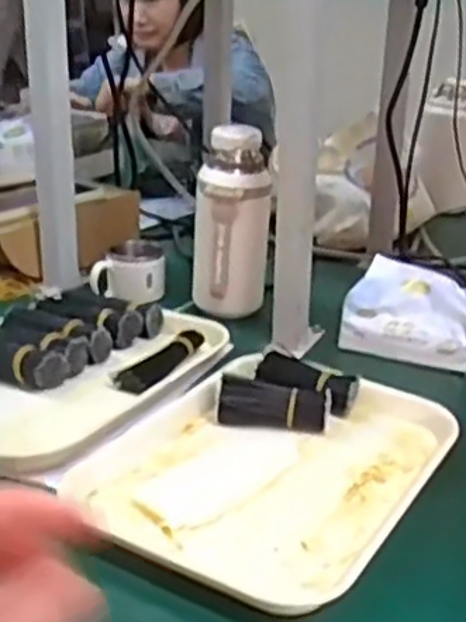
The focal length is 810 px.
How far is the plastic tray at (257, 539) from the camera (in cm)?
65.7
